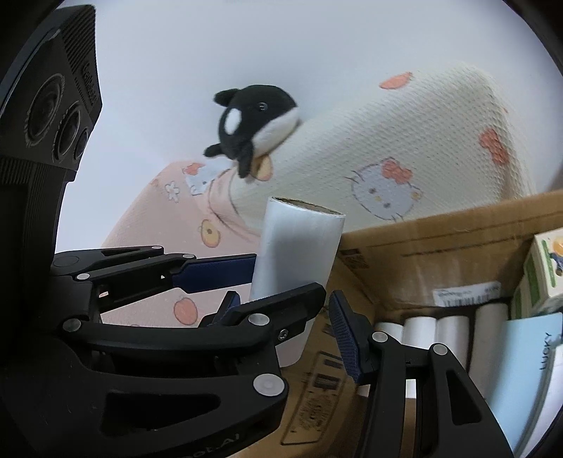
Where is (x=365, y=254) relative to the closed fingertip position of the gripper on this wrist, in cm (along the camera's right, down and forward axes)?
(7.2, -2.1, 5.4)

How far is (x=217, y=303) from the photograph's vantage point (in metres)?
0.52

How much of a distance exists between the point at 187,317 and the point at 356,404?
1.395 feet

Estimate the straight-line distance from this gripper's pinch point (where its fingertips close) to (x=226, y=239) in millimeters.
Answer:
444

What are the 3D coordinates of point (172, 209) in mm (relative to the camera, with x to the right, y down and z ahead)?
(-291, -73, 517)

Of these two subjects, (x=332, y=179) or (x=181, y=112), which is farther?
(x=181, y=112)

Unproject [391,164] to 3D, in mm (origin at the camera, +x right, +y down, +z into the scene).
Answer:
(151, -102, 262)

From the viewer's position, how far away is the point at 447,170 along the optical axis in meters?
0.23

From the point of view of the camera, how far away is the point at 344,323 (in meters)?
0.08

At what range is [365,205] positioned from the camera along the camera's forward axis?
0.34 metres

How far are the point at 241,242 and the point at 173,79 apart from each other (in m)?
0.45

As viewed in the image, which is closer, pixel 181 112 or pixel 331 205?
pixel 331 205

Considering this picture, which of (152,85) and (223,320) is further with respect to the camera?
(152,85)

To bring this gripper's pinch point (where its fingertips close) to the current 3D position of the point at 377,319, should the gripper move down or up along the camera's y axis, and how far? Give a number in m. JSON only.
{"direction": "down", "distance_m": 0.066}

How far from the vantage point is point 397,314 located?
0.745 ft

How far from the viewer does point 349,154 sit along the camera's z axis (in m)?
0.28

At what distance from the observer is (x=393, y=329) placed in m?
0.22

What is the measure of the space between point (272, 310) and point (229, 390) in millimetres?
40

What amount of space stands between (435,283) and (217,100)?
437mm

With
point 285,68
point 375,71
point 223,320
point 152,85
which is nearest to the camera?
point 223,320

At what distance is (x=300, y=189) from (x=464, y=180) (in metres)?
0.27

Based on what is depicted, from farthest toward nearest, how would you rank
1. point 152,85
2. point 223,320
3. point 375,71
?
1. point 152,85
2. point 375,71
3. point 223,320

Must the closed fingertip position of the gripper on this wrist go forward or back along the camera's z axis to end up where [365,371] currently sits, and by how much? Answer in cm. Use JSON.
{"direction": "back", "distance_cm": 7.1}

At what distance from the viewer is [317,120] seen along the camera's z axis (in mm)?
293

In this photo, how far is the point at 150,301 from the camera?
1.386 feet

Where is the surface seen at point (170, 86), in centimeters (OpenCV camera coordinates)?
(-27.6, -36.8, 38.0)

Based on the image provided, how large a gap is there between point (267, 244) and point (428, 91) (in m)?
0.26
